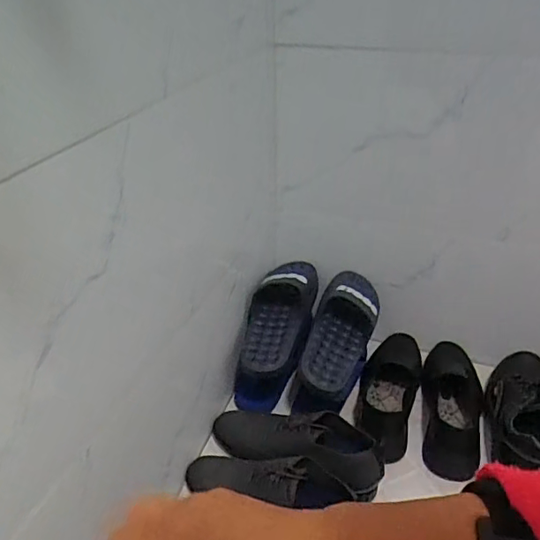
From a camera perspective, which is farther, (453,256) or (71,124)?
(453,256)

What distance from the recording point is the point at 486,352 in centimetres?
106.2

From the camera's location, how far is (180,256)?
3.321ft

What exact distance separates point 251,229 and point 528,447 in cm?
63.7

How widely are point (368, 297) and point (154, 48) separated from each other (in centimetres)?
56.4

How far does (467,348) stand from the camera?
1.069 m

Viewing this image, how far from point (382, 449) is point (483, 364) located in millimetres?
398

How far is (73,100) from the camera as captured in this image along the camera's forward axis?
1.576 feet

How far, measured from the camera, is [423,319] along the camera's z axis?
1073mm

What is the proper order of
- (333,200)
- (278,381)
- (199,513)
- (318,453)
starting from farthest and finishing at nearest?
(333,200) → (278,381) → (318,453) → (199,513)

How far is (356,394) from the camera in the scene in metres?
1.012

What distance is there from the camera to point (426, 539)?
0.245 meters

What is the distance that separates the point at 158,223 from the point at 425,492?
73.4cm

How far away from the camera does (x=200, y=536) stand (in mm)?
250

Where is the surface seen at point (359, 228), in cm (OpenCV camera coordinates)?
(18.5, -8.7, 106.8)

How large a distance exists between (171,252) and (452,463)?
0.625 metres

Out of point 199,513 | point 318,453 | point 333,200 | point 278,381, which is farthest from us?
point 333,200

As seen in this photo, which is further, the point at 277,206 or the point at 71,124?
the point at 277,206

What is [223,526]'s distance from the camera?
0.256 metres

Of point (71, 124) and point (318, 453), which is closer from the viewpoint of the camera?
point (71, 124)

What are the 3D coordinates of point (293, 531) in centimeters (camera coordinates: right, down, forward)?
(1.1, 12.7, 25.1)

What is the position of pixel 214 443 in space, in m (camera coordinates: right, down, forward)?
(-0.096, 0.303, 0.902)

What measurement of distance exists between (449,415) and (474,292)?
25.0cm
